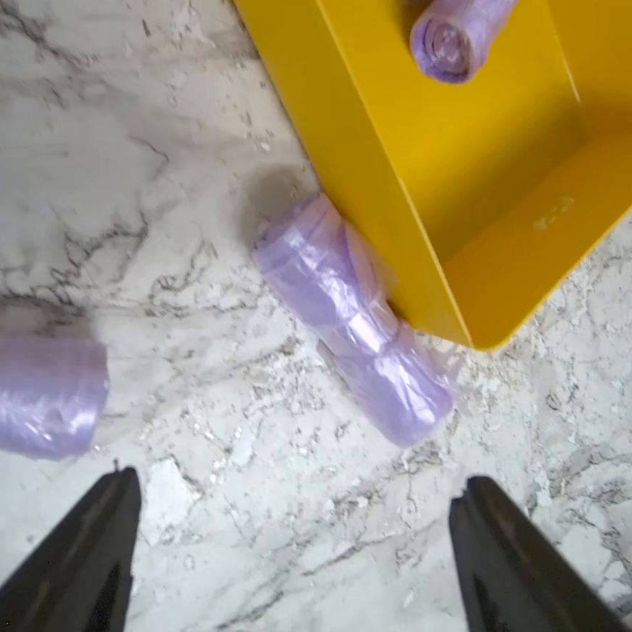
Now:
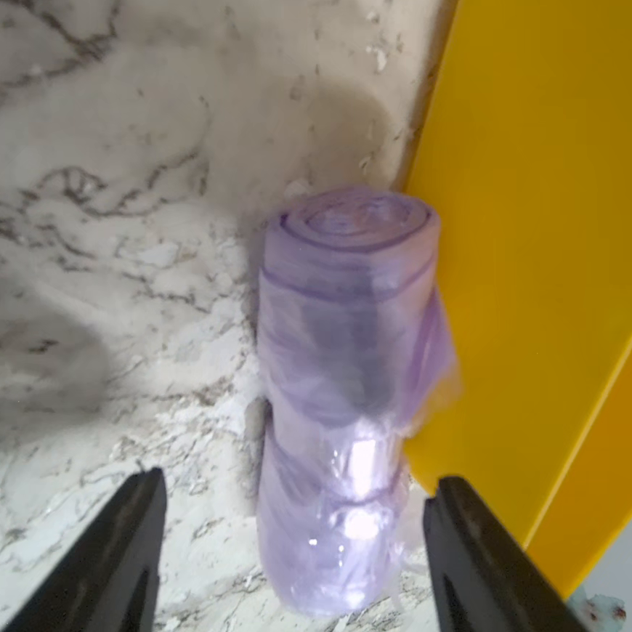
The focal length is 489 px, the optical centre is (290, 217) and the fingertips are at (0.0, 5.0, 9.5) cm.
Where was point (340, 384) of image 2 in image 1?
[318, 299]
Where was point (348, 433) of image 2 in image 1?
[342, 320]
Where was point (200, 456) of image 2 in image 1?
[305, 385]
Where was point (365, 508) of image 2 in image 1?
[387, 356]
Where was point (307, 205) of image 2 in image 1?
[267, 230]
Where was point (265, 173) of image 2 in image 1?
[241, 230]
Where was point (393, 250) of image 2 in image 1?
[291, 225]
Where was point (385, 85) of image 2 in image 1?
[275, 154]
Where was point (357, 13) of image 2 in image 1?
[238, 140]
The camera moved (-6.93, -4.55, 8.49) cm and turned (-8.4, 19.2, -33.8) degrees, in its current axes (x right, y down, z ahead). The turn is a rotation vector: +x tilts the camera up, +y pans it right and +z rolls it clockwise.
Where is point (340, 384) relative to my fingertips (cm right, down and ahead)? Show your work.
Same point in image 1: (318, 299)
Lens distortion: small
Corrected for the turn = (318, 299) rotated by (8.4, -19.2, 33.8) degrees = (129, 185)
Parallax in x = 129 - 340 = -211 px
Pixels from centre = 129 - 290 = -161 px
Depth = (focal length * move right - pixels from centre * move ahead) / parallax = (489 * (-6.93) - (-161) * 8.49) / (-211) = (-3388.77 - (-1366.89)) / (-211) = -2021.88 / (-211) = 9.6 cm
Right of the camera ≈ 1.0 cm
Down from the camera ≈ 3.1 cm
Offset = (right, down, depth) - fingertips = (1.0, 3.1, 9.6) - (0.0, 5.0, 9.5) = (1.0, -1.9, 0.1) cm
Between the fingers? maybe
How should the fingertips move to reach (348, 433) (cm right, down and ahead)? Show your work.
Same point in image 1: (342, 320)
Lens distortion: small
Corrected for the turn = (342, 320) rotated by (8.4, -19.2, 33.8) degrees = (139, 216)
Parallax in y = 216 - 433 = -217 px
Pixels from centre = 216 - 217 = -1 px
Depth = (focal length * move down - pixels from centre * move ahead) / parallax = (489 * (-4.55) - (-1) * 8.49) / (-217) = (-2224.95 - (-8.49)) / (-217) = -2216.46 / (-217) = 10.2 cm
Right of the camera ≈ 1.2 cm
Down from the camera ≈ 4.2 cm
Offset = (right, down, depth) - fingertips = (1.2, 4.2, 10.2) - (0.0, 5.0, 9.5) = (1.2, -0.8, 0.7) cm
Between the fingers? maybe
